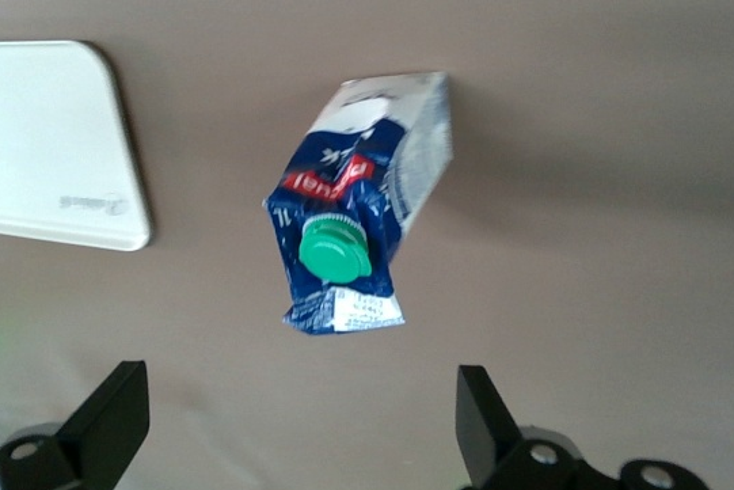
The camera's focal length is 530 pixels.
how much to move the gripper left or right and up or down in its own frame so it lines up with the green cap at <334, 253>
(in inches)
right: 0.3 in / up: 1.0 in
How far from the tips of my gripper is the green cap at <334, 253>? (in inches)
2.6 in
